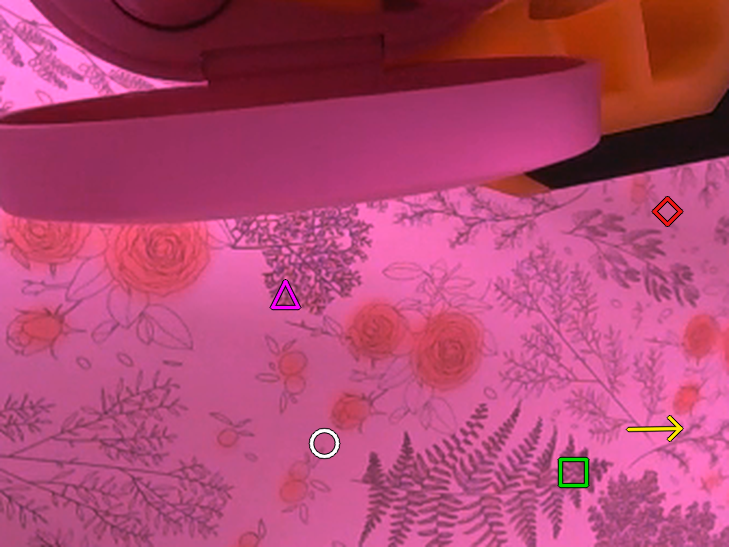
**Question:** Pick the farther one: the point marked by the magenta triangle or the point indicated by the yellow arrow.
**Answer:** point indicated by the yellow arrow

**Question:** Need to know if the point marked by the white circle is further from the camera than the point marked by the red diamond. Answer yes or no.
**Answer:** No

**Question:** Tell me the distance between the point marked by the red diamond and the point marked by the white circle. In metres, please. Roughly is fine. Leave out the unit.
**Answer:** 0.23

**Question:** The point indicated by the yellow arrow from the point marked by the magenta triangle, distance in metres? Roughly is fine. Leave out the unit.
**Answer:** 0.27

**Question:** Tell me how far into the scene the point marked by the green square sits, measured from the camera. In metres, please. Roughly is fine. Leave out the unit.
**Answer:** 0.47

